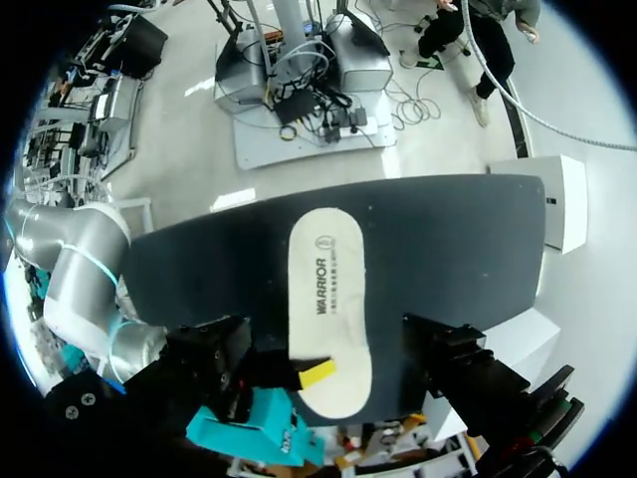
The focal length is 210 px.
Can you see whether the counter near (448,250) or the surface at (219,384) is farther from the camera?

the counter near (448,250)

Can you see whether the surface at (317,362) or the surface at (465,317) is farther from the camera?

the surface at (465,317)

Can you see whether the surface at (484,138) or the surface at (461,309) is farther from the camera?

the surface at (484,138)

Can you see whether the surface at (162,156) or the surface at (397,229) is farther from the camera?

the surface at (162,156)

